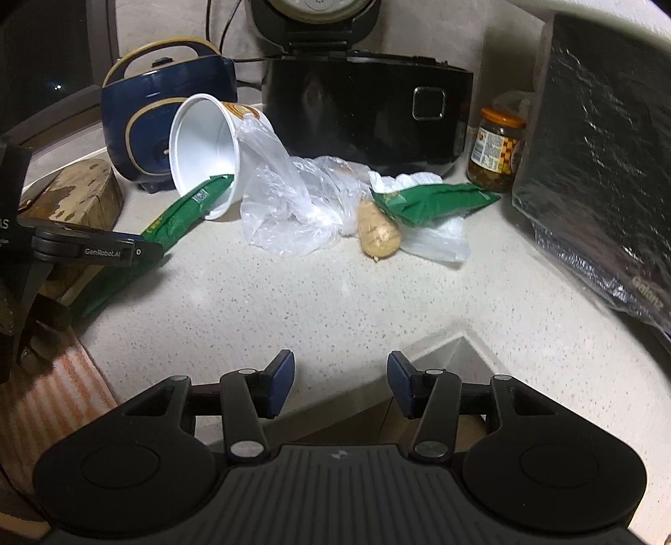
Tell me how far into the scene the spot at (171,277) sits, measured from the camera. [centimetres] Roughly is fine. Number only. 27
What's the distance to the spot at (204,430) from the camera position (centimetres)? Roughly is fine. Number only. 15
Let me know the depth of the spot at (167,303). [centimetres] Roughly is fine. Number only. 25
So how far away from us is the spot at (250,162) in this picture (centimetres)? Roughly is fine. Number only. 28
In this picture, how far from the camera is the spot at (120,198) (centimetres)? Roughly is fine. Number only. 38
Which is nearest the camera out of the spot at (357,28) and the spot at (358,208)? spot at (358,208)
